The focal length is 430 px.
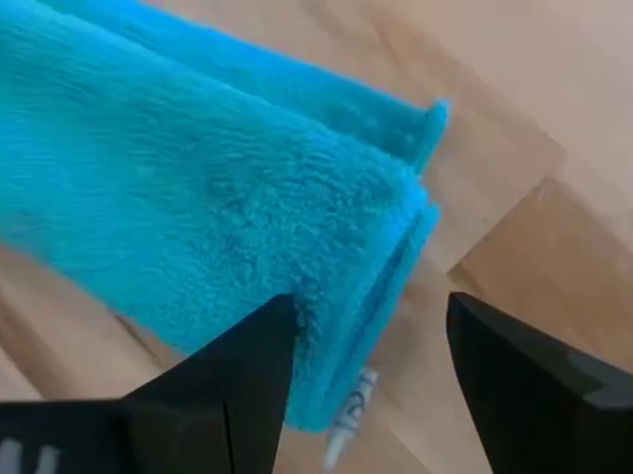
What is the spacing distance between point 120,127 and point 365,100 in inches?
2.72

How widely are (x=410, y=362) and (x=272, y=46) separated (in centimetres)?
9.3

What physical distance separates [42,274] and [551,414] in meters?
0.148

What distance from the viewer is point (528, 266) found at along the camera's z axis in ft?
0.340

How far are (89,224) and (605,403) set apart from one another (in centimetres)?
12.9

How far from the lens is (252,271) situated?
0.377ft

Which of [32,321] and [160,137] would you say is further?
[32,321]

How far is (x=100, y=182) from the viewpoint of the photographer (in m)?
0.125

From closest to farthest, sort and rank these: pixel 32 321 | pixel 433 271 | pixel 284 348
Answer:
pixel 284 348 → pixel 433 271 → pixel 32 321

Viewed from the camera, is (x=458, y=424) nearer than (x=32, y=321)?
Yes

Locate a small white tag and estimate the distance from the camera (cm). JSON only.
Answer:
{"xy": [354, 400], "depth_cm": 11.8}

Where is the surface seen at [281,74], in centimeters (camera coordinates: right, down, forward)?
(-0.9, -4.4, 11.6)

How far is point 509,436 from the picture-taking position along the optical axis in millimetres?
74

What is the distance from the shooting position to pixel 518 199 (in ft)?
0.339

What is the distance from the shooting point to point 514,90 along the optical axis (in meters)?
0.102

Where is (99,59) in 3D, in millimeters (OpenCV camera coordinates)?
(-61, -50, 123)

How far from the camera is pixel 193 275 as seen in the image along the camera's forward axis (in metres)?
0.119

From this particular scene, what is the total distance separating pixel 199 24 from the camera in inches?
4.81
